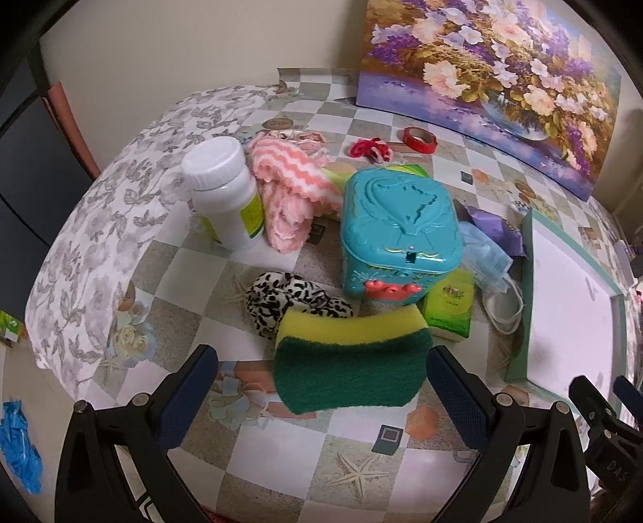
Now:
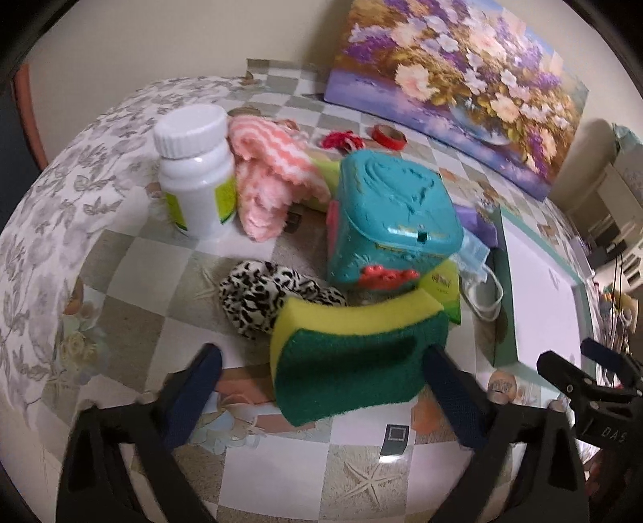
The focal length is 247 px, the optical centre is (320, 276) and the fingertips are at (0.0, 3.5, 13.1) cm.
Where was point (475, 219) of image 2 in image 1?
[500, 226]
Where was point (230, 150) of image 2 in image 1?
[252, 175]
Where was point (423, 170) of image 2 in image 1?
[427, 185]
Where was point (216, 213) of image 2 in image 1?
[244, 229]
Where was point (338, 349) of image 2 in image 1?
[323, 355]
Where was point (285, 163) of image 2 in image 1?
[303, 183]
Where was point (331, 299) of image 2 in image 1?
[337, 308]
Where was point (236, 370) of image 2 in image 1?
[256, 363]
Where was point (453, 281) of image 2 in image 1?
[466, 293]
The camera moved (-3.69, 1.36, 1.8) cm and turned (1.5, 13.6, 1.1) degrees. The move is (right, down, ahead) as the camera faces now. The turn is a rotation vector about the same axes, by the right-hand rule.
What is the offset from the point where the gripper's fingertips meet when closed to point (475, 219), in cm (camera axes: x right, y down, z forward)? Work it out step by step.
In image 1: (500, 226)
Lens distortion: too large to triangulate
Depth ≈ 23.3 cm
Right of the camera ≈ 17.4 cm
Down from the camera ≈ -6.4 cm
Offset = (right, down, depth) - fingertips = (17.4, -6.4, 23.3) - (0.0, 3.5, 13.1) = (17.4, -9.9, 10.2) cm
Between the fingers? no
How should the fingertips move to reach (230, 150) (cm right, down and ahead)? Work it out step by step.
In image 1: (252, 175)
Lens distortion: too large to triangulate
Depth ≈ 15.4 cm
Right of the camera ≈ -6.5 cm
Down from the camera ≈ -9.2 cm
Offset = (right, down, depth) - fingertips = (-6.5, -9.2, 15.4) - (0.0, 3.5, 13.1) = (-6.5, -12.7, 2.3) cm
Between the fingers? no
